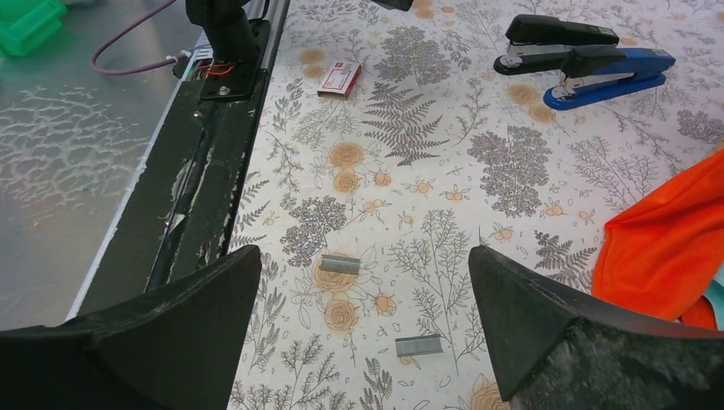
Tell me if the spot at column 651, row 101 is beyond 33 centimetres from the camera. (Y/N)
Y
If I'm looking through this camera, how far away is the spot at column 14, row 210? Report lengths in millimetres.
About 413 millimetres from the camera.
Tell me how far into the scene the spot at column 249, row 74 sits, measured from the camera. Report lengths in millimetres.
It's about 514 millimetres away.
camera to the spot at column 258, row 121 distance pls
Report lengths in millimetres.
Its depth is about 476 millimetres.
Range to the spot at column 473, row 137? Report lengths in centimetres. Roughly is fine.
Its depth is about 43 centimetres.
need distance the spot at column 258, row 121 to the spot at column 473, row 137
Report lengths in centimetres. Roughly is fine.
That's roughly 27 centimetres.
